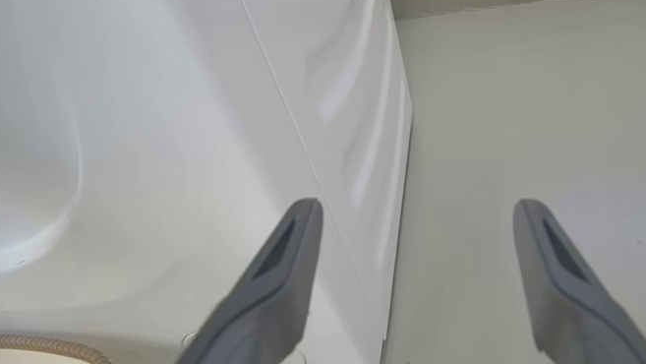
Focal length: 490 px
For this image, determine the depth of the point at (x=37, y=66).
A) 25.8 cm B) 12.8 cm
A
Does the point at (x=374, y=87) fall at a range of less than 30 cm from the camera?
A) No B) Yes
A
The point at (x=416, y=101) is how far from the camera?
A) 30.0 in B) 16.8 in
A
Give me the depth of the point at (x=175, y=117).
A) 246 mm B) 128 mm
A
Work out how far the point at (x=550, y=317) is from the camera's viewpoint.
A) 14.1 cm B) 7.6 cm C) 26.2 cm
B
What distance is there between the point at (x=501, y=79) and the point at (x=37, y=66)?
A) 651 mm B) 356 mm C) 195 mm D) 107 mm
A
